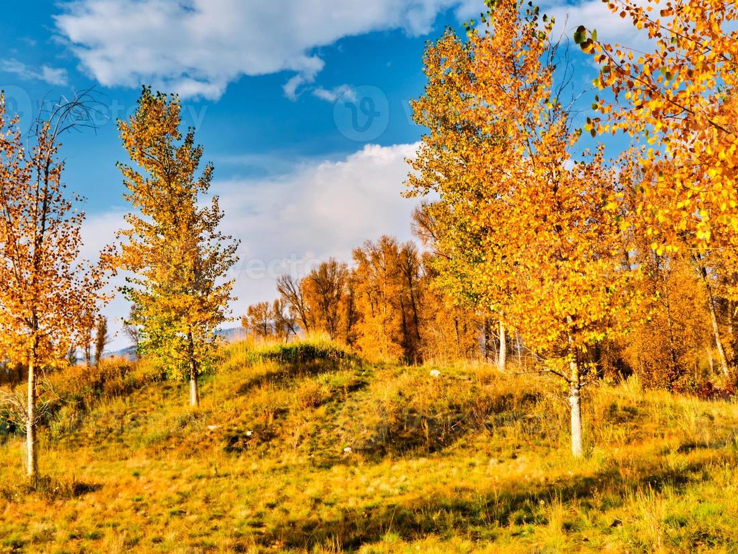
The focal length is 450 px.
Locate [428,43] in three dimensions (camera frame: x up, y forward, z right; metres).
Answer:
(10.79, 21.06, 2.83)

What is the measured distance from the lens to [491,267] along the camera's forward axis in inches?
434

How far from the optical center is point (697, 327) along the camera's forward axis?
32.6 metres

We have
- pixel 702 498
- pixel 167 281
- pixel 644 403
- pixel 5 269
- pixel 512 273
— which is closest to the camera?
pixel 702 498

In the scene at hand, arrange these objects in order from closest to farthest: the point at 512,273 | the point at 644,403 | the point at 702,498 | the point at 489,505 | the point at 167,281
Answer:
the point at 702,498
the point at 489,505
the point at 512,273
the point at 644,403
the point at 167,281

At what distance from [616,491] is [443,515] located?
3.38 metres

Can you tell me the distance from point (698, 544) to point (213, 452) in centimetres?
1324

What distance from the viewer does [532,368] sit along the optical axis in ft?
52.1

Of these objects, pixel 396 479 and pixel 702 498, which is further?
pixel 396 479

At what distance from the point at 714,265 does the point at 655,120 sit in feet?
93.1

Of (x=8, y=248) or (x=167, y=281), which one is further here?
(x=167, y=281)

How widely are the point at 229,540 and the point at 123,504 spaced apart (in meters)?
4.15

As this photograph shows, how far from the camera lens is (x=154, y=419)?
18.0 meters

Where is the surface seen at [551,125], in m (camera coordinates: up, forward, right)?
(3.68, 10.75, 4.48)

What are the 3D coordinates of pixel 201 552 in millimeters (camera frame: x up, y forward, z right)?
(-4873, 8166, -2929)

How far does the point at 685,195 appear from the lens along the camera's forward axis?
452 cm

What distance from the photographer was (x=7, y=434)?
17.8 metres

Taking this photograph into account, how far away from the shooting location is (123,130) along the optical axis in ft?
62.4

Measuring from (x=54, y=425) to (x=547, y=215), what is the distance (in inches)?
746

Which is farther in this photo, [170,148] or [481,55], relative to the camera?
[170,148]

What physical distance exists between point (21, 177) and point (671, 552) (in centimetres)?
1653

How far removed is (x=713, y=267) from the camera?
89.9 feet

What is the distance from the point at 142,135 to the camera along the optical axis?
18907mm
